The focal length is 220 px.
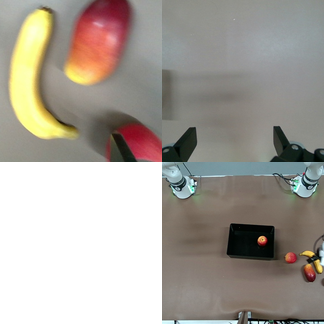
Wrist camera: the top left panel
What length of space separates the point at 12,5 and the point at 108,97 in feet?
0.631

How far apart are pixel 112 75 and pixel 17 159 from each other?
0.678 feet

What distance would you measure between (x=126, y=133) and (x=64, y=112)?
0.095 m

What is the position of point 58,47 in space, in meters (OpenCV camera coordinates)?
(-0.032, -0.049, 0.311)

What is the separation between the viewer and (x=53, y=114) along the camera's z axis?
0.338 metres

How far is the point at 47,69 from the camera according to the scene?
12.63 inches

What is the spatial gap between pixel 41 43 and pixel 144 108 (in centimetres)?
17.4

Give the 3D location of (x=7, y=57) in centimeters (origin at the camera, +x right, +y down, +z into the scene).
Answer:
(-11.0, -3.5, 31.8)

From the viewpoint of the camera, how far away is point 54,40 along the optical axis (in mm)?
309

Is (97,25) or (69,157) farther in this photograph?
(69,157)

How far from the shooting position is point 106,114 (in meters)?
0.334

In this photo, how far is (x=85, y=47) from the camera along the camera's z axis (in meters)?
0.259

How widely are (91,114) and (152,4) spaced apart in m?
0.177

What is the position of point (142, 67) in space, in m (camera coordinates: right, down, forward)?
(0.085, -0.019, 0.314)

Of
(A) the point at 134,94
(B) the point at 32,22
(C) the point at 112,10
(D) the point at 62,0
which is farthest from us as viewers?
(A) the point at 134,94

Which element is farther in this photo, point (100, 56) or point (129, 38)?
point (129, 38)

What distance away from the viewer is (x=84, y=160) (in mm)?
356

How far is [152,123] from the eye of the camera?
334 millimetres

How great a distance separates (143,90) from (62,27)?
0.144 m

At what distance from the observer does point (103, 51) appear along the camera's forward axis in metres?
0.255

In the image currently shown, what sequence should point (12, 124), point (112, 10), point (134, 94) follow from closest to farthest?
point (112, 10) → point (134, 94) → point (12, 124)

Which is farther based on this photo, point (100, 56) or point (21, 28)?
point (21, 28)

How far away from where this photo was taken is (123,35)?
25.5 centimetres
